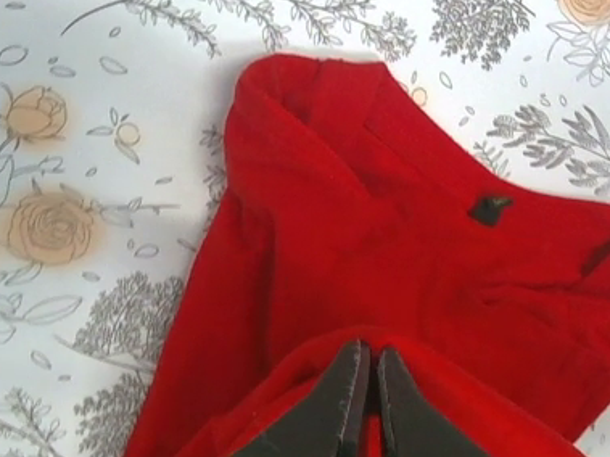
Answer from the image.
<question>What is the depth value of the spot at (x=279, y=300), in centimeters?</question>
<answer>Close to 25 centimeters.</answer>
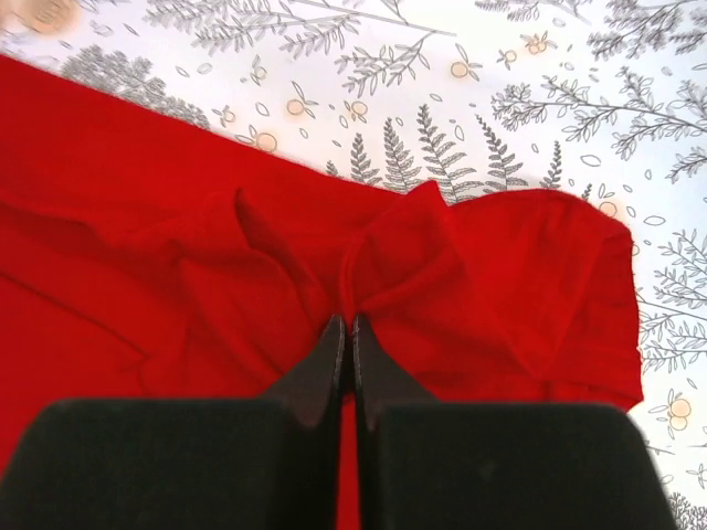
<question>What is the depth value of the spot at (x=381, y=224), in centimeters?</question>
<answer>Close to 15 centimeters.</answer>
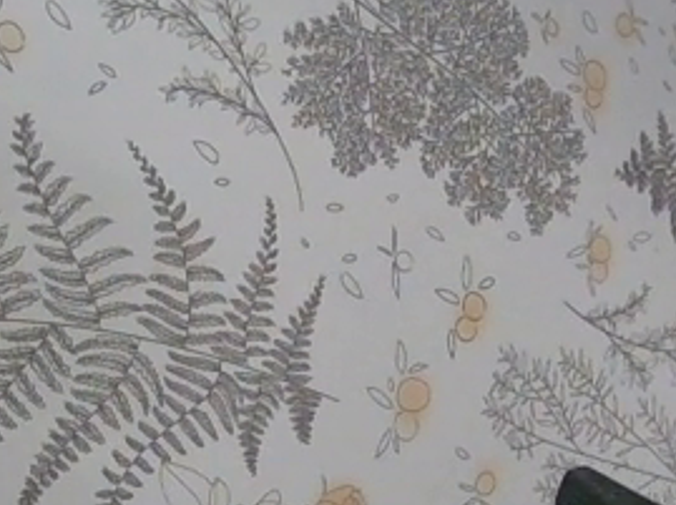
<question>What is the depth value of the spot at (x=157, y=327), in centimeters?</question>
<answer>Close to 26 centimeters.</answer>
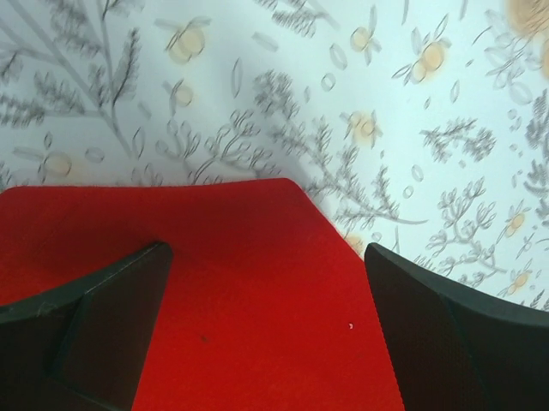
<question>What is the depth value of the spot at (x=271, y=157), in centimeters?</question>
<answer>Close to 15 centimeters.</answer>
